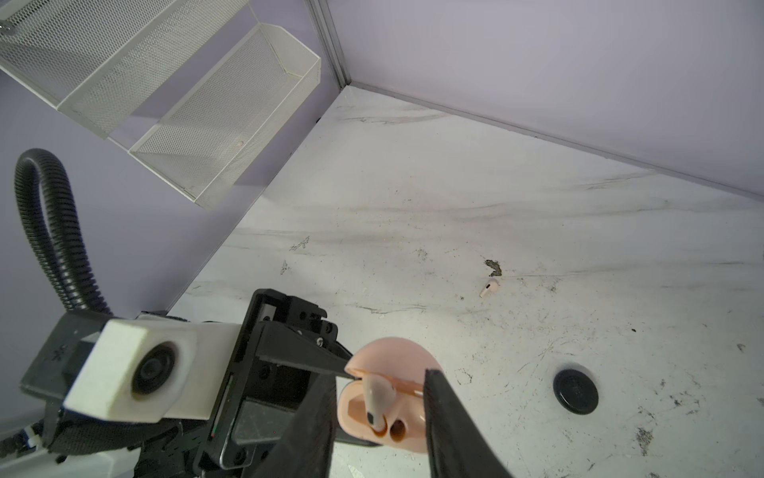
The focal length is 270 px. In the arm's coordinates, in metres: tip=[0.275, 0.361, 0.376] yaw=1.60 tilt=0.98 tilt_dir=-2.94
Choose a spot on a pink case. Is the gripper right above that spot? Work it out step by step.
Pink case: at (397, 438)
Where the gripper would land: (436, 389)
Offset right in the picture ≈ -0.001 m
Offset up in the picture ≈ -0.018 m
Picture right, in the arm's axes = (cos(yaw), sin(yaw)) = (cos(1.60), sin(1.60)) = (-0.029, 1.000)
Picture up, in the arm's axes = (-sin(yaw), cos(yaw)) = (-1.000, -0.029)
Move = offset right * picture right + offset up * picture up = -0.001 * (-0.029, 1.000) + (-0.018) * (-1.000, -0.029) = (0.018, 0.000) m
New position = tip + move = (0.275, 0.361) + (0.018, 0.000) = (0.293, 0.361) m
Distance to move = sqrt(0.018^2 + 0.000^2) = 0.018 m
Lined up (within 0.02 m)? 0.018 < 0.02, so yes
